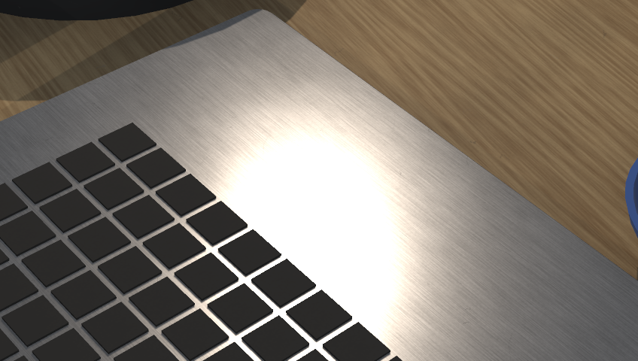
Query: Which of the point at x=375, y=226 and the point at x=573, y=98 is at the front, depth-wise? Return JSON.
Result: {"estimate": "point at x=375, y=226"}
Query: What's the z-distance of the point at x=632, y=301 from the camera in cm? Return JSON.
Result: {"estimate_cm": 46.3}
Query: Find the depth of the point at x=34, y=109. Give it in cm. Return JSON.
Result: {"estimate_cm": 52.7}
